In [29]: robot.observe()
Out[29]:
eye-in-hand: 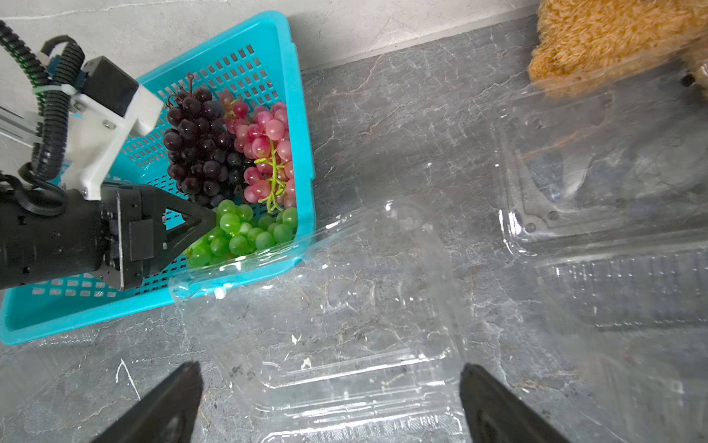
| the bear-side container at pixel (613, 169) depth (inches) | 10.0 |
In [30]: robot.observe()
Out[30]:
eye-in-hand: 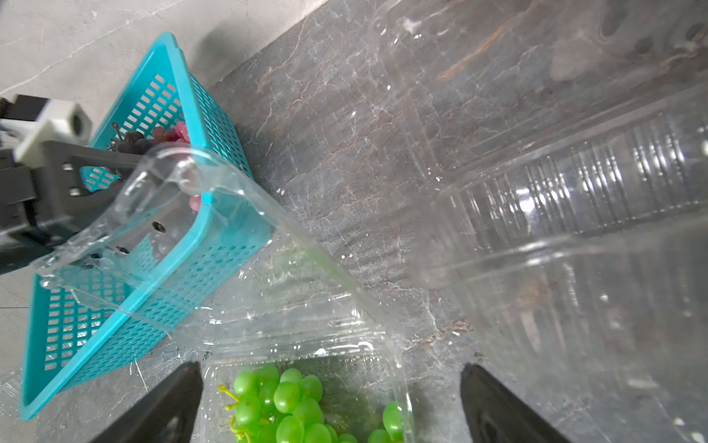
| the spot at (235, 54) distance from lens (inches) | 15.1 |
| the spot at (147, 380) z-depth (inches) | 13.1 |
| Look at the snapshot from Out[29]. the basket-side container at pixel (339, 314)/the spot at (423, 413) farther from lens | basket-side container at pixel (339, 314) |
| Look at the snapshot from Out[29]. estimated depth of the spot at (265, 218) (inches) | 10.6 |
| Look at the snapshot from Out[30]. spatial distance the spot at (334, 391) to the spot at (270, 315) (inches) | 3.6 |
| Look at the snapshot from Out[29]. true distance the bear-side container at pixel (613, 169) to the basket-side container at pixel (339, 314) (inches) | 10.8 |
